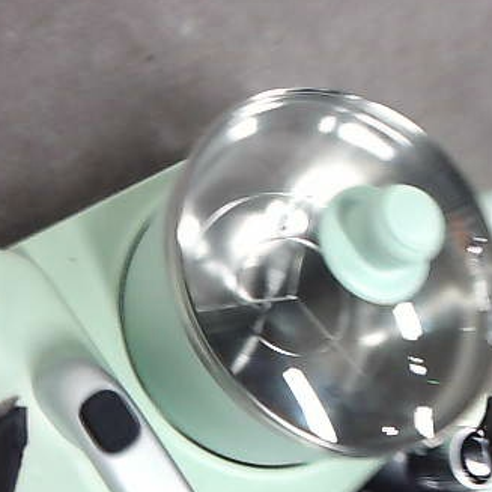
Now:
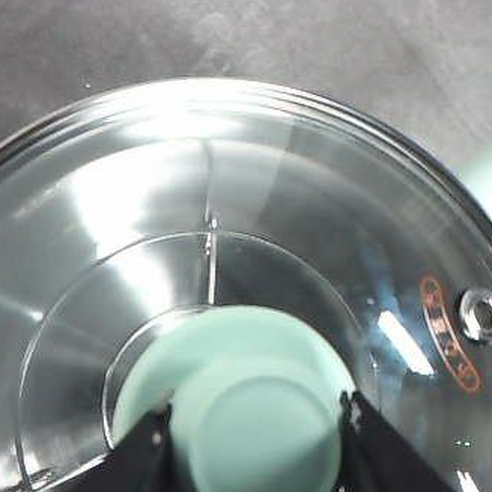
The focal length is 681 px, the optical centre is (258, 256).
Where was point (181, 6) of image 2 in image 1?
hidden
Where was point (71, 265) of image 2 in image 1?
[256, 177]
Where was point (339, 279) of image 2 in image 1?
hidden
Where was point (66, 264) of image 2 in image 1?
[256, 175]
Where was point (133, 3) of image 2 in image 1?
[238, 92]
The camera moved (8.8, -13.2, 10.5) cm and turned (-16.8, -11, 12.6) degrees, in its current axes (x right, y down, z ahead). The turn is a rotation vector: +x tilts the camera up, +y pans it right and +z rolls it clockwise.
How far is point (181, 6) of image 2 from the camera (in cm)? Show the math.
Match in image 1: hidden, so can't triangulate
Depth ~ 31.2 cm
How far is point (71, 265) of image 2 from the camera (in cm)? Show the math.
Match in image 1: (256, 177)
Lens distortion: small
With the camera's turn undone = (256, 177) rotated by (16.8, 11, -12.6) degrees = (351, -54)
Disparity in y = -54 - 265 = -319 px
Pixels from centre = -54 - 256 = -310 px
Depth = (focal length * move down - pixels from centre * move ahead) / disparity = (681 * (-13.2) - (-310) * 10.5) / (-319) = (-8989.2 - (-3255)) / (-319) = -5734.2 / (-319) = 18.0 cm
